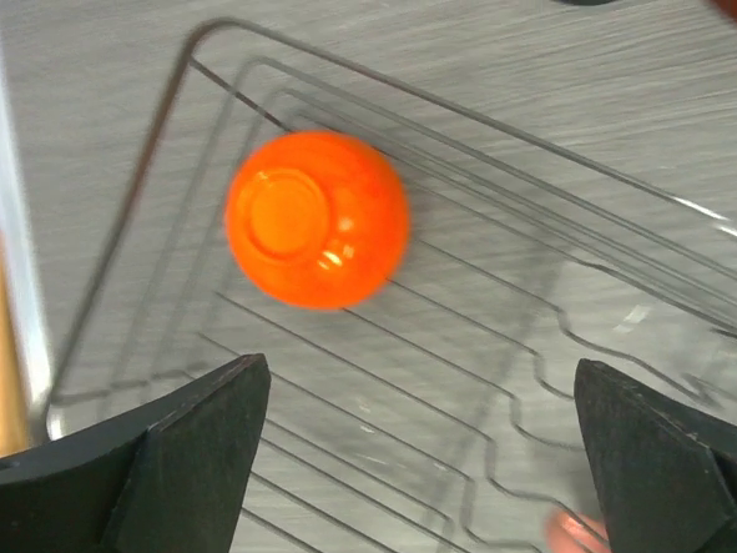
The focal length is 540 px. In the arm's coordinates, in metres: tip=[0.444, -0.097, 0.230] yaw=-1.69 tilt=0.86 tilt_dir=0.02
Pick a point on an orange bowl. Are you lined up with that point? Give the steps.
Orange bowl: pixel (317, 219)
Going straight down, the gripper lands at: (471, 322)
Error right in the picture ~ -0.073 m
Error up in the picture ~ 0.058 m
Picture right, in the arm's axes = (cos(yaw), sin(yaw)) = (cos(-1.69), sin(-1.69)) = (-0.119, -0.993)
Picture up, in the arm's axes = (-sin(yaw), cos(yaw)) = (0.993, -0.119)
Move = error right * picture right + error up * picture up = -0.073 * (-0.119, -0.993) + 0.058 * (0.993, -0.119) = (0.066, 0.066) m
New position = tip + move = (0.444, -0.097) + (0.066, 0.066) = (0.510, -0.031) m
Length of the move = sqrt(0.066**2 + 0.066**2) = 0.093 m
Lined up (within 0.02 m)? 0.093 >= 0.02, so no
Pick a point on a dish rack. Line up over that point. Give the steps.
Dish rack: pixel (419, 464)
Going straight down, the gripper lands at: (471, 322)
Error right in the picture ~ -0.036 m
Error up in the picture ~ -0.098 m
Picture right, in the arm's axes = (cos(yaw), sin(yaw)) = (cos(-1.69), sin(-1.69)) = (-0.119, -0.993)
Picture up, in the arm's axes = (-sin(yaw), cos(yaw)) = (0.993, -0.119)
Move = error right * picture right + error up * picture up = -0.036 * (-0.119, -0.993) + (-0.098) * (0.993, -0.119) = (-0.093, 0.047) m
New position = tip + move = (0.444, -0.097) + (-0.093, 0.047) = (0.351, -0.050) m
Length of the move = sqrt((-0.093)**2 + 0.047**2) = 0.104 m
Lined up to begin with (within 0.02 m)? 0.104 >= 0.02, so no
